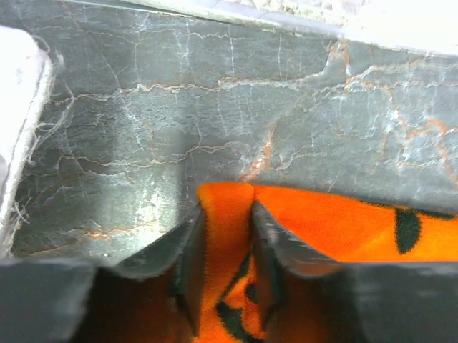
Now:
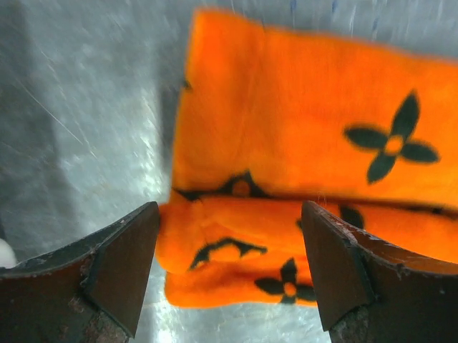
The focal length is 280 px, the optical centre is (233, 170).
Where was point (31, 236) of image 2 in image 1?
out of view
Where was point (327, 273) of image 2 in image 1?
on the gripper
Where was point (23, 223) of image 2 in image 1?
out of view
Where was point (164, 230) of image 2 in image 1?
moved
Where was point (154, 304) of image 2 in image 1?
out of view
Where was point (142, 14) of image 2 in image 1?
out of view
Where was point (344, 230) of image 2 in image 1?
on the gripper
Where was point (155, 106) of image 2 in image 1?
out of view
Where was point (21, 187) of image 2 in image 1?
out of view
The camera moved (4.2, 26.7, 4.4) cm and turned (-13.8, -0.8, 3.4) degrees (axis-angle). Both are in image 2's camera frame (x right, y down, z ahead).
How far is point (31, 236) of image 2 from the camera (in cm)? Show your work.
Match in image 1: out of view, so can't triangulate
Estimated depth ≈ 21.2 cm
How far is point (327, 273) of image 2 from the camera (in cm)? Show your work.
Match in image 1: it moves with the camera, so can't triangulate
Estimated depth ≈ 10.5 cm
